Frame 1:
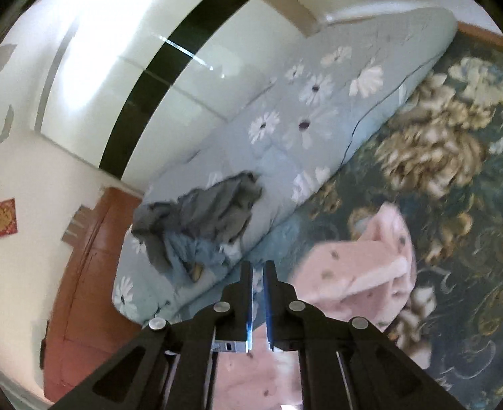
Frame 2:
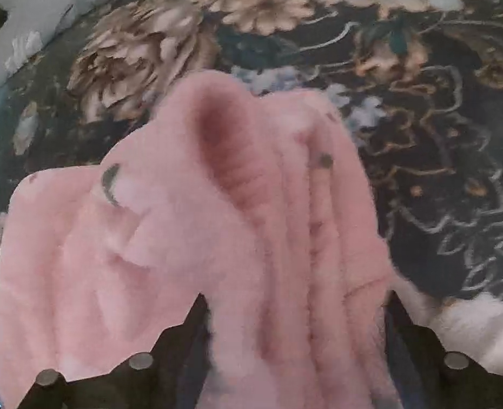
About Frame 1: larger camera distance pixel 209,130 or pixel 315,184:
pixel 209,130
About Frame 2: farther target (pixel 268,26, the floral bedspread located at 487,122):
pixel 268,26
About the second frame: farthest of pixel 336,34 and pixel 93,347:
pixel 336,34
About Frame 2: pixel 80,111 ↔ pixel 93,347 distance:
1 foot
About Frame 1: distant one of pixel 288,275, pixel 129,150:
pixel 129,150
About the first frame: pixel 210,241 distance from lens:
2 feet
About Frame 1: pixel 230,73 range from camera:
5 feet
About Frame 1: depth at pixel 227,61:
4 feet
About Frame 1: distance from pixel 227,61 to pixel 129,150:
4 feet
